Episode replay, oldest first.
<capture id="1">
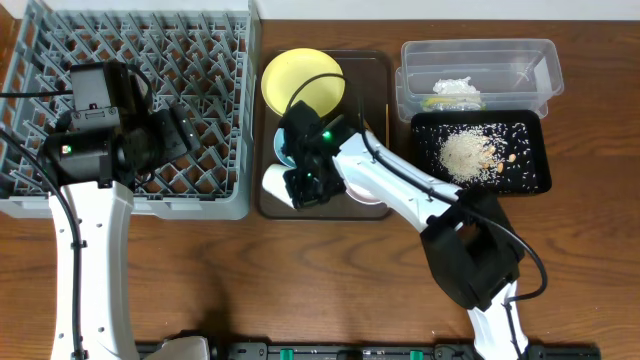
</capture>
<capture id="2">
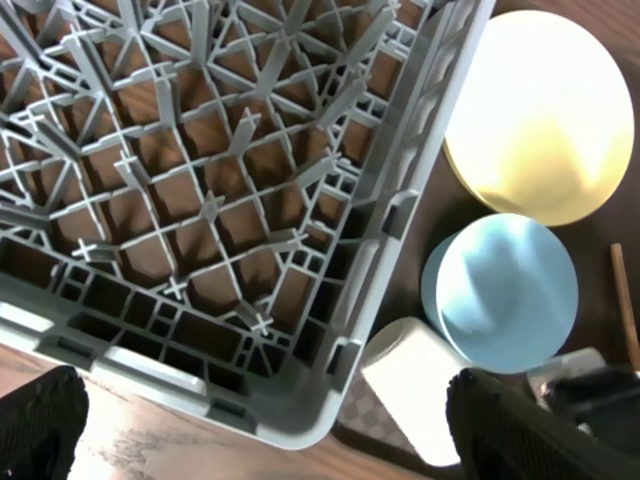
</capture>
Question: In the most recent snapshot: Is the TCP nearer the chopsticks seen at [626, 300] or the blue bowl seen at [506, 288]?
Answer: blue bowl

